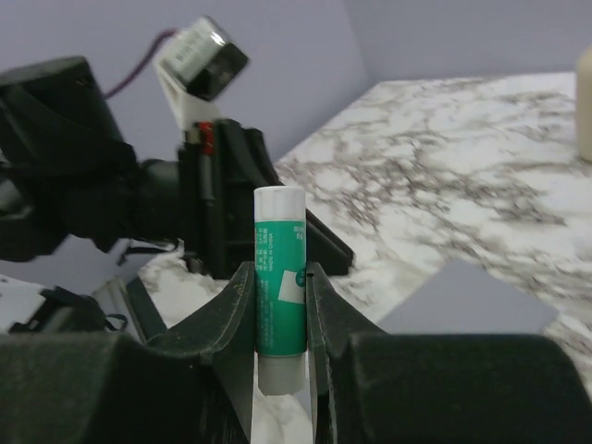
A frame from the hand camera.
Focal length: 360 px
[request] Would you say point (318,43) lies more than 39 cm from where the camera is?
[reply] Yes.
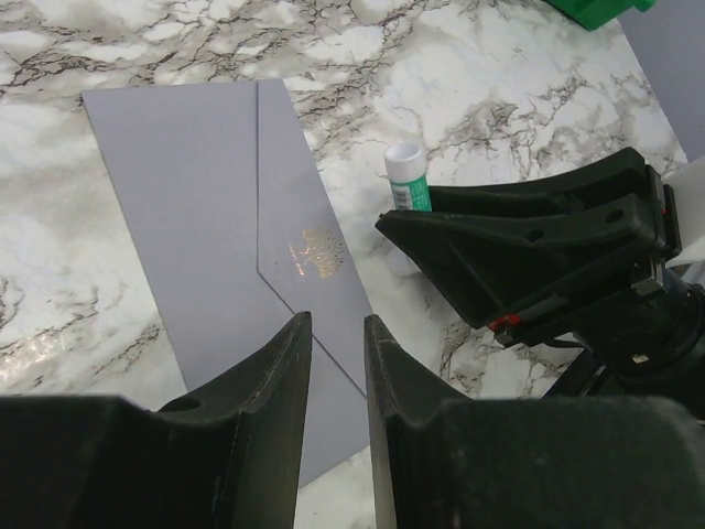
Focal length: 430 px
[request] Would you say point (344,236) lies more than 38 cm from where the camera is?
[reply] No.
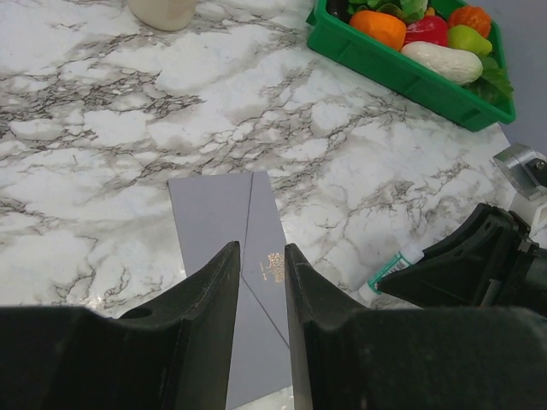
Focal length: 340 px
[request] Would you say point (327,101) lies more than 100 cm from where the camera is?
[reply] No.
